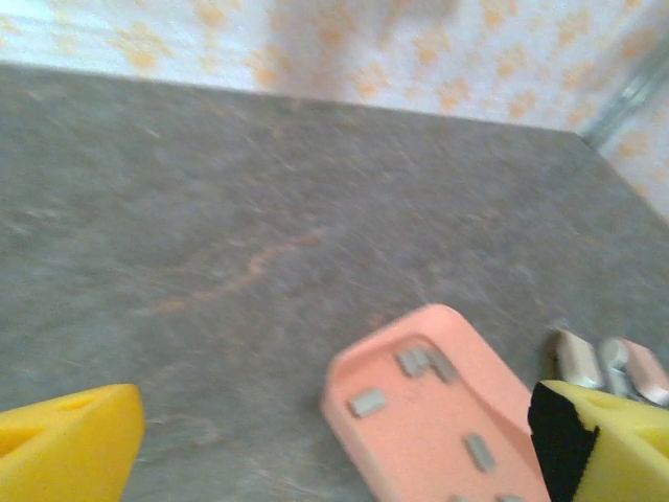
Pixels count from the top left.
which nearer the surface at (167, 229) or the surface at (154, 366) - The surface at (154, 366).
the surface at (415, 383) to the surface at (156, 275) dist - 21.9 centimetres.
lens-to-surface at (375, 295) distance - 37.0 centimetres.
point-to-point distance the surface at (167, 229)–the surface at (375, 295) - 19.0 centimetres.
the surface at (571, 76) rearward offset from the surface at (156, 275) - 34.5 centimetres.
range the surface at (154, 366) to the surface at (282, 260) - 13.6 centimetres.
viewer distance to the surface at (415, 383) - 32.1 centimetres.
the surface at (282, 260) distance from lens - 36.4 centimetres.
